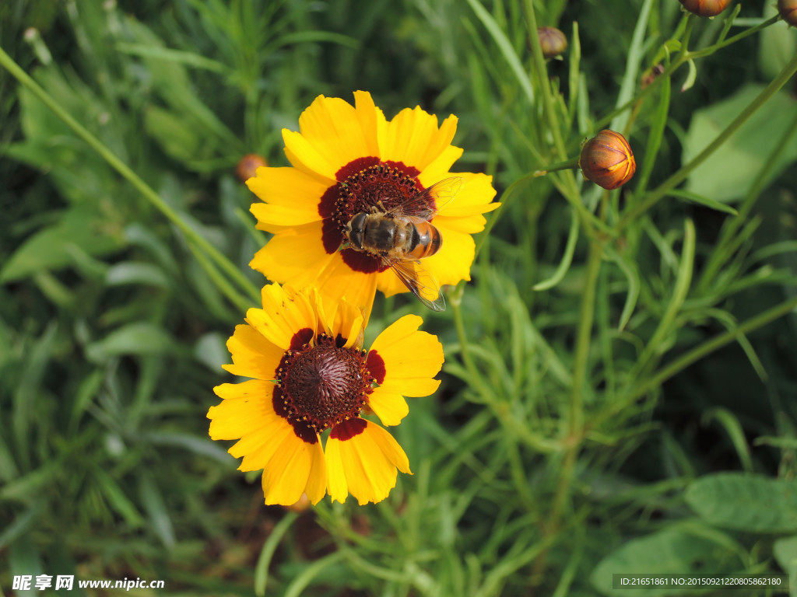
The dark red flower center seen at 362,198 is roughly 0.6 inches across.
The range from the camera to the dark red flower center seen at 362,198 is 4.7 inches.
